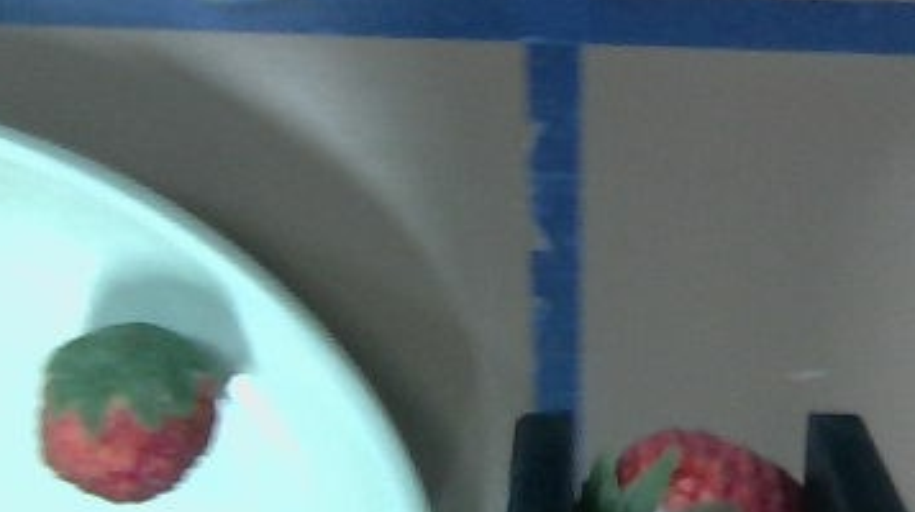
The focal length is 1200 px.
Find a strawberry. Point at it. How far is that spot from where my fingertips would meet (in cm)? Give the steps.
Where the fingertips would meet: pixel (693, 490), depth ≈ 15.9 cm
Strawberry: pixel (129, 398), depth ≈ 20.7 cm
Ahead = object depth - fingertip depth = 20.7 - 15.9 = 4.8 cm
Right of the fingertips ≈ -9.4 cm
Down from the fingertips ≈ -0.4 cm
Distance = sqrt(ahead^2 + right^2 + down^2) = sqrt(4.8^2 + (-9.4)^2 + (-0.4)^2) = 10.6 cm
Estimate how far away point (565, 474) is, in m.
0.14
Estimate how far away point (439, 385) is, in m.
0.24
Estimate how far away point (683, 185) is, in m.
0.22
